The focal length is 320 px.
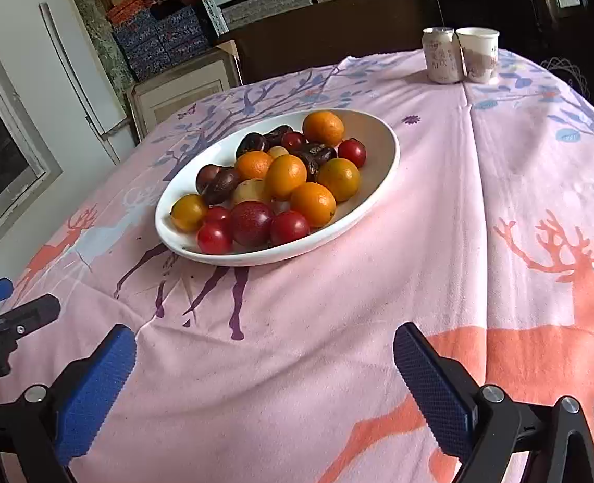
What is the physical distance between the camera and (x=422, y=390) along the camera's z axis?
89 millimetres

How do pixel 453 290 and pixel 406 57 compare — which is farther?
pixel 406 57

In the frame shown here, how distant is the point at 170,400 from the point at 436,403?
17.6 cm

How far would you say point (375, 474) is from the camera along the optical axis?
0.404 feet

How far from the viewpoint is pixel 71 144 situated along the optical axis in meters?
1.181

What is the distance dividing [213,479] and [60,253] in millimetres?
416

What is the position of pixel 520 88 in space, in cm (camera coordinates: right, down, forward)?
(34.5, -22.5, 35.6)

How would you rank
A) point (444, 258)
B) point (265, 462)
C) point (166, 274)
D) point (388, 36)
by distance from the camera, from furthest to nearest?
1. point (388, 36)
2. point (166, 274)
3. point (444, 258)
4. point (265, 462)

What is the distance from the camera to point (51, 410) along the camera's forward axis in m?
0.056

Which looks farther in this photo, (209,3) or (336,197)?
(209,3)

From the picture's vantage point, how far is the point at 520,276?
180 millimetres

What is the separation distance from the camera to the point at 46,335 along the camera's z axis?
0.267 metres

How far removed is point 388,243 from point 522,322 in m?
0.120

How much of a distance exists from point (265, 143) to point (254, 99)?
33.2 centimetres

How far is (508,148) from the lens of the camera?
0.275m

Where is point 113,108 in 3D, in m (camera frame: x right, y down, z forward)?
(-0.948, -0.706, 1.384)

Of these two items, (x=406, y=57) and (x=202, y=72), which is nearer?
(x=406, y=57)

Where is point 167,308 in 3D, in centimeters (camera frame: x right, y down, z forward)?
(-11.1, 5.9, 25.8)

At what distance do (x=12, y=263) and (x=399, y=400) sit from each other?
139.0 centimetres

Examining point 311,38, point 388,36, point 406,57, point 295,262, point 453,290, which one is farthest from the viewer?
point 311,38

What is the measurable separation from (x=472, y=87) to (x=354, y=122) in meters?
0.239

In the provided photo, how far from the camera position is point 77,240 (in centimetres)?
40.3

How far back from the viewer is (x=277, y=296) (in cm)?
23.6
